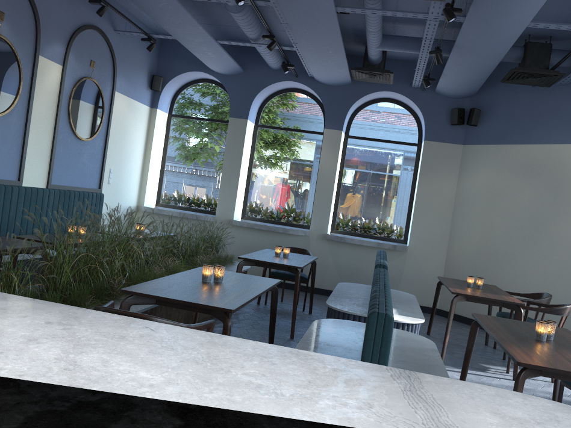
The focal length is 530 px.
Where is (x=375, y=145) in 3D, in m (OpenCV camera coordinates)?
(1.52, -1.16, 9.02)

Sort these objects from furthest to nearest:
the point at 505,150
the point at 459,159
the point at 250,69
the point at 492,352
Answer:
the point at 250,69 > the point at 459,159 > the point at 505,150 > the point at 492,352

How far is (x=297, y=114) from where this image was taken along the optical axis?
926 centimetres

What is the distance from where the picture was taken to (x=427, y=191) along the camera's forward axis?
8379 millimetres

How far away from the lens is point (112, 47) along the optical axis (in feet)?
25.1

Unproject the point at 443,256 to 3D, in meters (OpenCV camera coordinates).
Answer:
(2.46, 0.67, 8.33)

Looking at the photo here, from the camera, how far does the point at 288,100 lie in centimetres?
929

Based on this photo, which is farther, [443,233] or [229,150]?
[229,150]

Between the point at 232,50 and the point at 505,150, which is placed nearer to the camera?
the point at 505,150

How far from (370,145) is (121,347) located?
838 cm

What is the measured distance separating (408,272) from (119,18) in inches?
228

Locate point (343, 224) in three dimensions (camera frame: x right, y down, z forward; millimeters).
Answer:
(982, 175, 9110)

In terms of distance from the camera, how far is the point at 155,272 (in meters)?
4.86

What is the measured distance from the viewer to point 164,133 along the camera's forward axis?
964 centimetres

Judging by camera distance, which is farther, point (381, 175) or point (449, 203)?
point (381, 175)

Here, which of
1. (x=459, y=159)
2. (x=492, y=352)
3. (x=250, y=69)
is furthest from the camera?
(x=250, y=69)

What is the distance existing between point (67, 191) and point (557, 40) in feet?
21.5

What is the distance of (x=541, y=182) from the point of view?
283 inches

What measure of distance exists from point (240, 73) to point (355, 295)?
457 cm

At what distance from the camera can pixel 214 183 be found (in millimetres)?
9519

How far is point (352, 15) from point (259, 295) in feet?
15.0

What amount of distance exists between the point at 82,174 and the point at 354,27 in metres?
4.26

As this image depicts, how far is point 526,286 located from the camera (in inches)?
283
